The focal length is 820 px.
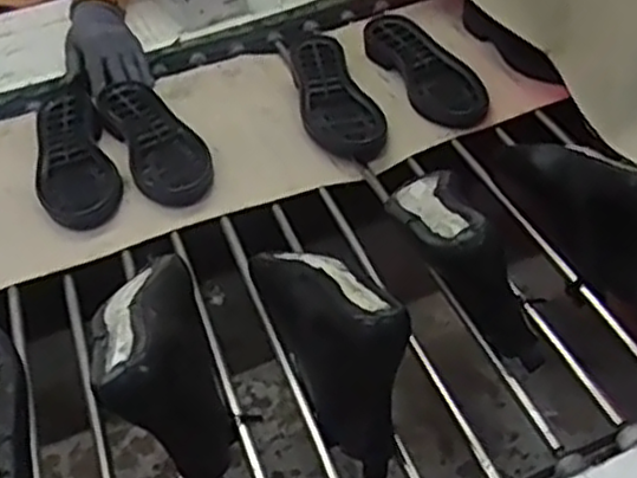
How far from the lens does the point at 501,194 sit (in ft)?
2.917

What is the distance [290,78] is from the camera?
111.2 centimetres

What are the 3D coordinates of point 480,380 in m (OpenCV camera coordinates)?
(0.179, 0.156, 0.889)

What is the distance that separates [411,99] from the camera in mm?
1044

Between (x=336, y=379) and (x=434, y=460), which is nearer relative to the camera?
(x=336, y=379)

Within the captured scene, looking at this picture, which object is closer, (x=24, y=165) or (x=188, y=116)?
(x=24, y=165)

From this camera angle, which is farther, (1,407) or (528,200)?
(528,200)

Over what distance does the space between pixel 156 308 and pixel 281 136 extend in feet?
1.185

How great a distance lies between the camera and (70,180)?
3.239 ft

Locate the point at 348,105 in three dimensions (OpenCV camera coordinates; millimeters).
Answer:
(38, -167, 1037)

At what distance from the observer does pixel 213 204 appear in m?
0.929

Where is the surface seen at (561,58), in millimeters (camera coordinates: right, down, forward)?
(264, -196, 879)

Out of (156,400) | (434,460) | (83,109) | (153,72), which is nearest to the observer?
(156,400)

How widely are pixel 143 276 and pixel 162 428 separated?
17.7 centimetres

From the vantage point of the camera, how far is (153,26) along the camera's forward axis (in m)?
1.217

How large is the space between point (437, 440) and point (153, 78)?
648 millimetres

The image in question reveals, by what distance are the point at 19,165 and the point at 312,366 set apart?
50.8cm

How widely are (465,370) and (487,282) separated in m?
0.221

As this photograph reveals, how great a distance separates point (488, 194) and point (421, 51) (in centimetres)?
29.3

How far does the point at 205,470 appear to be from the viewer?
2.168 ft

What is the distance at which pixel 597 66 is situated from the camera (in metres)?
0.801

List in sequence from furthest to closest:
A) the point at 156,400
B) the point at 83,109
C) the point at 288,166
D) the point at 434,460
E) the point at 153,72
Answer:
1. the point at 153,72
2. the point at 83,109
3. the point at 288,166
4. the point at 434,460
5. the point at 156,400

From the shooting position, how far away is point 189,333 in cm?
72.3
